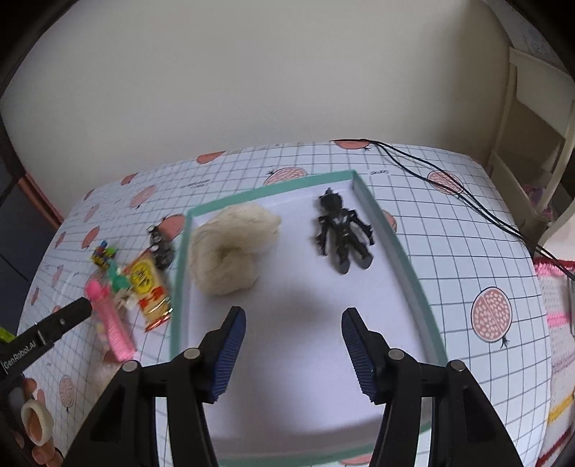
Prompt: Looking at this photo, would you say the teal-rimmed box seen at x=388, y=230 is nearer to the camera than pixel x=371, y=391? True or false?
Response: false

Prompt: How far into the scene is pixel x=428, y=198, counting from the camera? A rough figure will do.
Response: 26 cm

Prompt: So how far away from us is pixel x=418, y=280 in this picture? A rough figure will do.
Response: 17 cm

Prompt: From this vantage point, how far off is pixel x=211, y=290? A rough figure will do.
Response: 22 cm

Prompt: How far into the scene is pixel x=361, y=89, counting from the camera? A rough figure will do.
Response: 31 cm

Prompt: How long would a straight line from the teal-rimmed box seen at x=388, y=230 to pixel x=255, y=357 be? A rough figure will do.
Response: 18 cm

